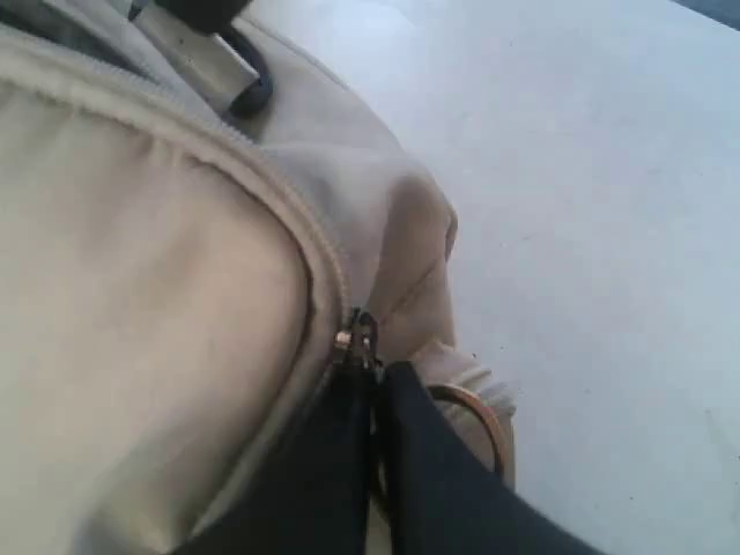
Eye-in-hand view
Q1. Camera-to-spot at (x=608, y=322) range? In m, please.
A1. Approximately 0.296 m

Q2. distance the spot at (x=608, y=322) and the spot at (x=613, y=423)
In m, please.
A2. Approximately 0.053 m

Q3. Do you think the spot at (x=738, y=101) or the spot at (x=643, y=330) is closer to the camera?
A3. The spot at (x=643, y=330)

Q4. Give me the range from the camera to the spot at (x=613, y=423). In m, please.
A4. Approximately 0.268 m

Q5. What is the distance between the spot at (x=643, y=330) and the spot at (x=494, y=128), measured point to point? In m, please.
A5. Approximately 0.153 m

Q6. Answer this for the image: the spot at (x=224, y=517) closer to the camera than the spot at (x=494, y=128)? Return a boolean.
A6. True

